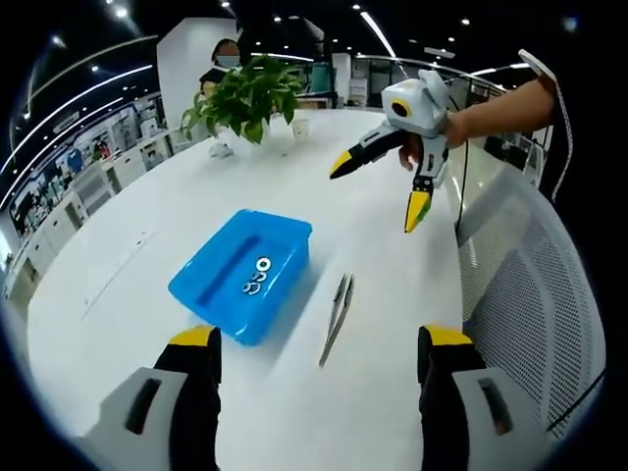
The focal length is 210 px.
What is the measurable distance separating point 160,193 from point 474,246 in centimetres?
191.1

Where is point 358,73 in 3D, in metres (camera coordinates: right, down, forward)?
(1.256, -5.032, 4.850)

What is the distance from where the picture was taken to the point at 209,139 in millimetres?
976

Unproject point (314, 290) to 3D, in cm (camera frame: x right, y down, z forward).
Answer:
(-0.4, 6.9, 25.5)

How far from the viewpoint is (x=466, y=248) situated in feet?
4.22

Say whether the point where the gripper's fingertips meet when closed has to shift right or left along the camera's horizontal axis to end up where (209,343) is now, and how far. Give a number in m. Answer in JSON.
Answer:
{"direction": "left", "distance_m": 0.056}

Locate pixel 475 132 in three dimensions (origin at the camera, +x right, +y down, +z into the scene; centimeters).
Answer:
(25.8, -16.9, 23.4)

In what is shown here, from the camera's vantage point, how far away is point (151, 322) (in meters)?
0.20

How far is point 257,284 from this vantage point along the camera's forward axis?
0.26m

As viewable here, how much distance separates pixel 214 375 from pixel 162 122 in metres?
4.28

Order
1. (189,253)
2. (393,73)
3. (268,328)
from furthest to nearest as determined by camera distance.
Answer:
(393,73) > (189,253) > (268,328)

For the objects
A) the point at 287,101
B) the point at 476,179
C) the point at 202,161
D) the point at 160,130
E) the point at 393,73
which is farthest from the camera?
the point at 393,73

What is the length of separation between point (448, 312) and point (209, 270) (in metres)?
0.32

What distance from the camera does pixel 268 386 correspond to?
0.16 meters

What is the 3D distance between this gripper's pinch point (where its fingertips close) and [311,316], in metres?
0.12

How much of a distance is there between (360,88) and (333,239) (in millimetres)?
6808

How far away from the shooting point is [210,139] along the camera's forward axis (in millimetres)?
975

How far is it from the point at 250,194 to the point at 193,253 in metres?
0.19

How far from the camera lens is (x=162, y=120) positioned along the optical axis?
99.05 inches

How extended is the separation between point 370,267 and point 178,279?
0.25 m

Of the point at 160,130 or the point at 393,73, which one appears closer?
the point at 160,130

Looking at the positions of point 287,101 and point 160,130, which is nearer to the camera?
point 287,101

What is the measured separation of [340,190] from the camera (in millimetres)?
438

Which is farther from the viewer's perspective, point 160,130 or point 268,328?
point 160,130

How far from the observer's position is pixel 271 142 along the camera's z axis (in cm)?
76.1

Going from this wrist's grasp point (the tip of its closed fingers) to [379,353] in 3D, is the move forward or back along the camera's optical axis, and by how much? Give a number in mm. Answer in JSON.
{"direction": "forward", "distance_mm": 72}

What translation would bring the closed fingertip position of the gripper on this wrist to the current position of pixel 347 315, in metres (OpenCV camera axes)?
(0.031, 0.033, 0.111)
